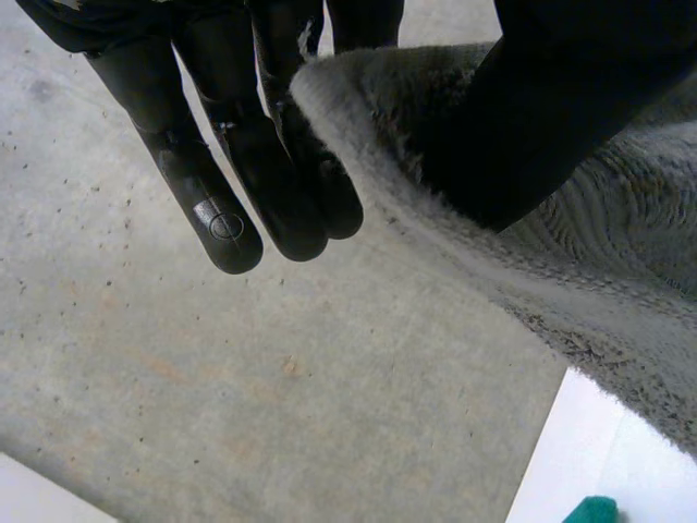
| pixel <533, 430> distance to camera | 688 mm. |
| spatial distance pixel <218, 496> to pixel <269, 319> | 280 mm. |
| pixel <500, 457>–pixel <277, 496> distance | 357 mm. |
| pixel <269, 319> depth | 708 mm. |
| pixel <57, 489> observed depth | 641 mm. |
